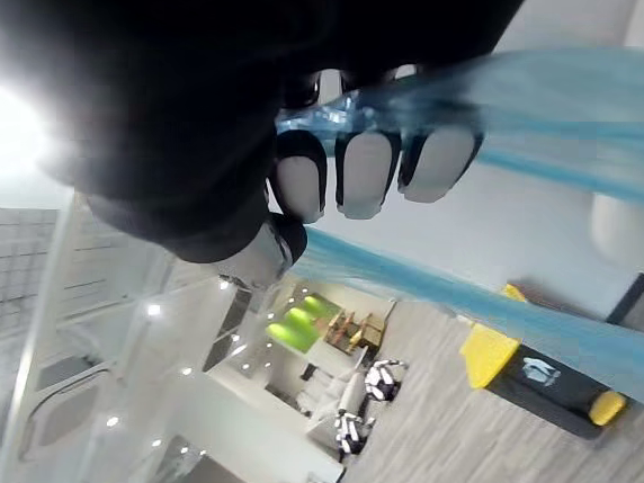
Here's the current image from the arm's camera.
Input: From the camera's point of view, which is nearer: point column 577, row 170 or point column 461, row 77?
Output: point column 461, row 77
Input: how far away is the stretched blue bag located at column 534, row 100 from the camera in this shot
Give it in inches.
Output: 3.4 inches
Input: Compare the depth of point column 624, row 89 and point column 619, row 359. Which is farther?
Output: point column 619, row 359
